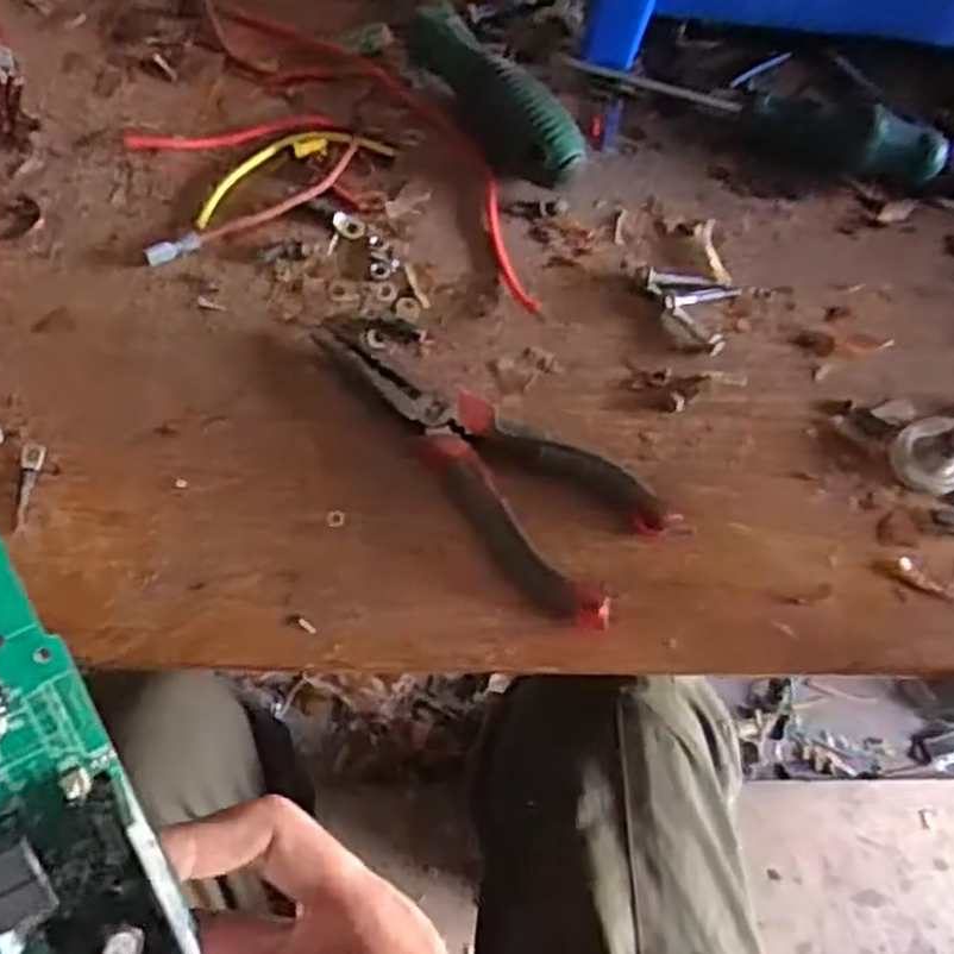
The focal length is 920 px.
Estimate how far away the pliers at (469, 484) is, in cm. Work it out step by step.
Edge pixels: (345, 325), (636, 530)
True span across the line of sight ≈ 13.4 cm
Span in pixels = √((636 − 345)² + (530 − 325)²) = 356 px
Distance = focal length × true span ÷ span in pixels = 920 × 13.4 ÷ 356 = 34.6 cm
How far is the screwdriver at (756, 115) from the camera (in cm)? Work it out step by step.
Edge pixels: (575, 68), (949, 144)
True span across the line of sight ≈ 17.0 cm
Span in pixels = √((949 − 575)² + (144 − 68)²) = 382 px
Distance = focal length × true span ÷ span in pixels = 920 × 17.0 ÷ 382 = 40.9 cm
